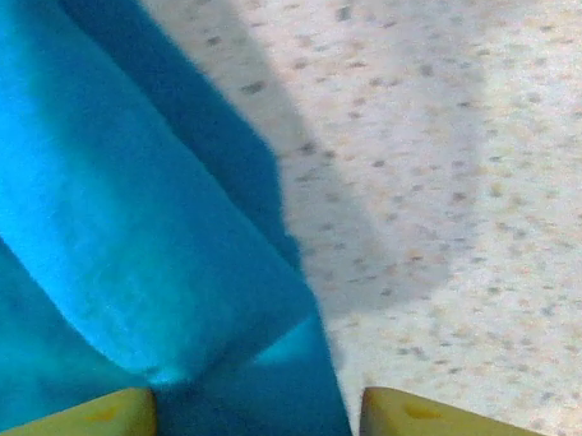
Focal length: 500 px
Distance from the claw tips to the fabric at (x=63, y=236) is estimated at 2.0 in.
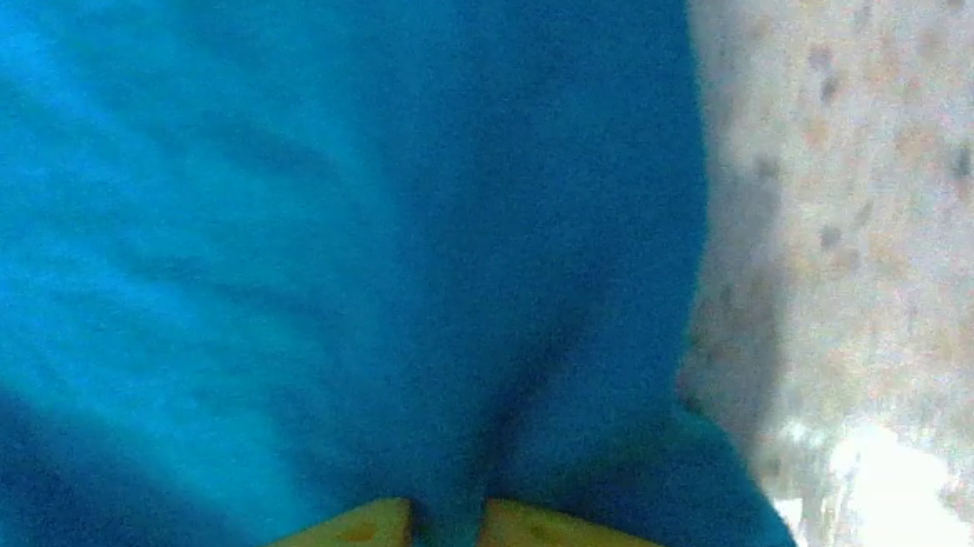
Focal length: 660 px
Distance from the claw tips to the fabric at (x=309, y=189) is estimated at 2.0 in.
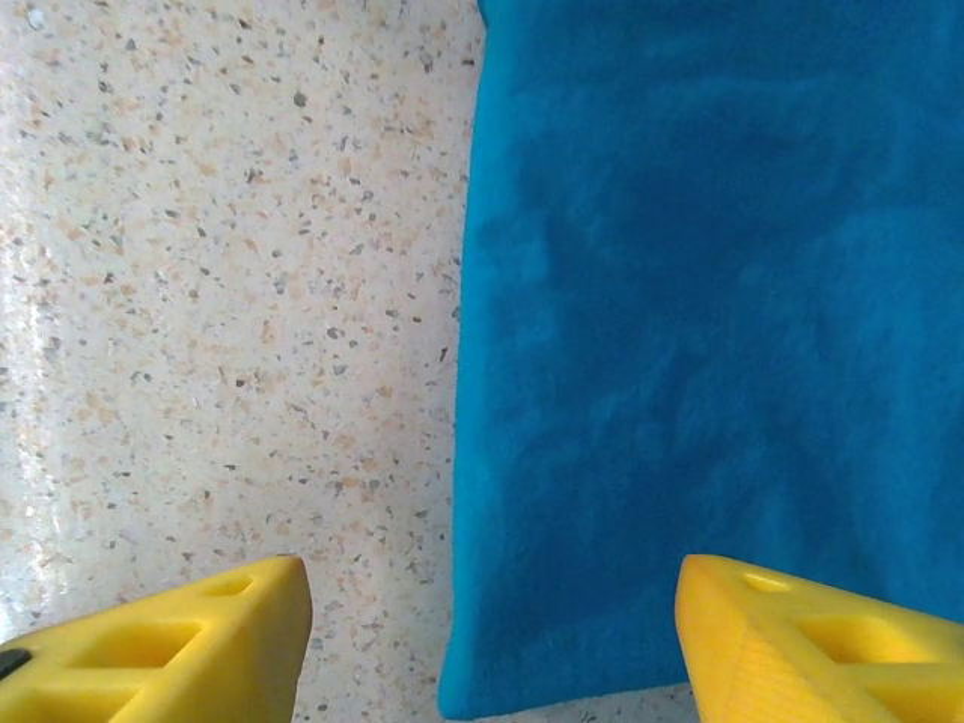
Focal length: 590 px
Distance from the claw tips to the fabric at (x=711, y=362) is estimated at 4.2 in.
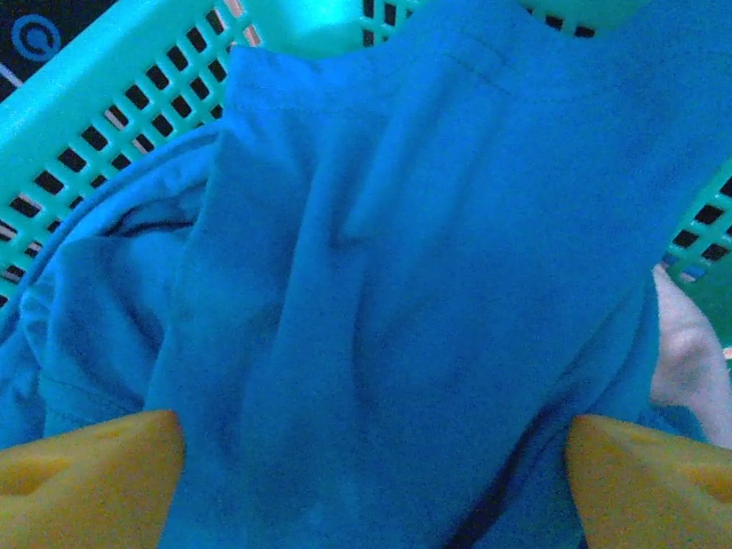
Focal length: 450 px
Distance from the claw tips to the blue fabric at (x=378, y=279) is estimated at 1.4 in.
